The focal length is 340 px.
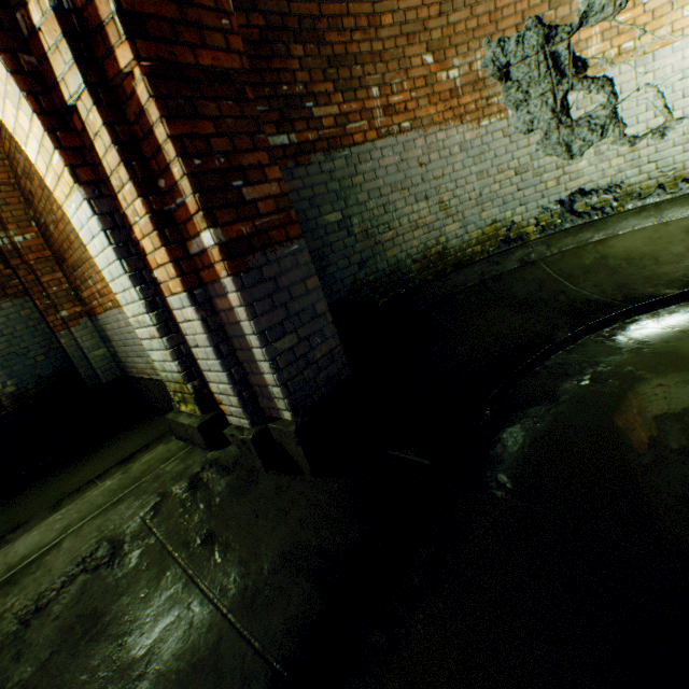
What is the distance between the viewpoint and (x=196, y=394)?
8.33 feet

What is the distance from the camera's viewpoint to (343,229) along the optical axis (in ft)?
11.6

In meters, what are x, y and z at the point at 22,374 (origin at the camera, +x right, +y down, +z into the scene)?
(-5.16, 0.47, 5.51)

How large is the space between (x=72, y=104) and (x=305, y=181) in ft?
5.75

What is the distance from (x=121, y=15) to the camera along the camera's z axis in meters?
1.59

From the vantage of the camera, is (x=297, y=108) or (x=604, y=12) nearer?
(x=297, y=108)

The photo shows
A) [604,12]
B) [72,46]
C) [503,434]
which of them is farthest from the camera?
[604,12]

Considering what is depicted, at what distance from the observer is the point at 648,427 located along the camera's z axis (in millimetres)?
2039

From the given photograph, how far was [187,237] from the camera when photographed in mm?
2104

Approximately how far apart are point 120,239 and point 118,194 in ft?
0.91

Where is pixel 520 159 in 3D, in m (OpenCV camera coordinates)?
(2.15, -2.26, 4.21)

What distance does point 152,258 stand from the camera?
7.14ft

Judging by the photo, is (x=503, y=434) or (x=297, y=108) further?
(x=297, y=108)

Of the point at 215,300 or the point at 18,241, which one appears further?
the point at 18,241

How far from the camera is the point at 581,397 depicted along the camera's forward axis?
2.47 meters

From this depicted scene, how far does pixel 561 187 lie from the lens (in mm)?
4316

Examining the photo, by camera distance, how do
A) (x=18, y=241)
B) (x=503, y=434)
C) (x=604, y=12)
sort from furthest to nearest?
1. (x=18, y=241)
2. (x=604, y=12)
3. (x=503, y=434)

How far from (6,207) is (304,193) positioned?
4.61 metres

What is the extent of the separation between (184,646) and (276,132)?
3513 mm

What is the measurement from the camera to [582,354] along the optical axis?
9.76 ft

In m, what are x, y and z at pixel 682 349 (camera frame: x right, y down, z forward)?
(2.55, 0.04, 2.61)

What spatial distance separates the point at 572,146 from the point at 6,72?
5.19 meters

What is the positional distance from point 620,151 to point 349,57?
3357 millimetres
